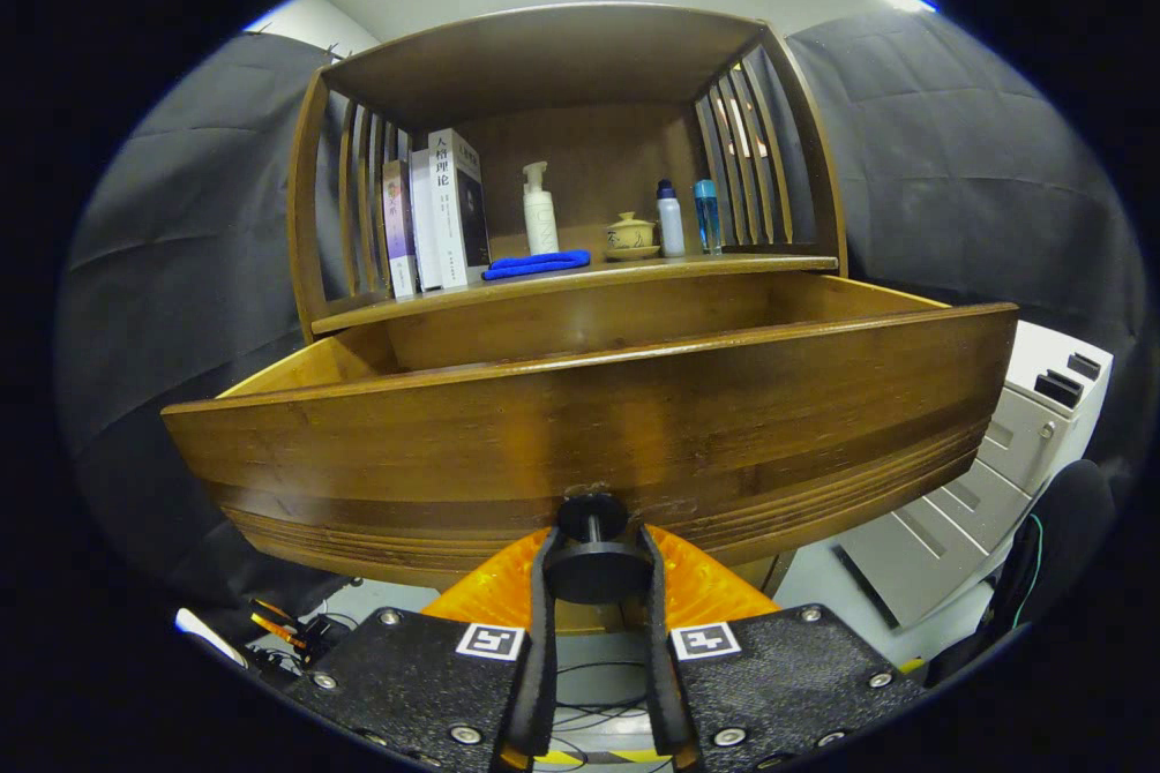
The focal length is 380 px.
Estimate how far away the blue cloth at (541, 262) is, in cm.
52.4
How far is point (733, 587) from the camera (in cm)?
8.9
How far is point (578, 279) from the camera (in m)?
0.301
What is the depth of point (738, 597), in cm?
8.4
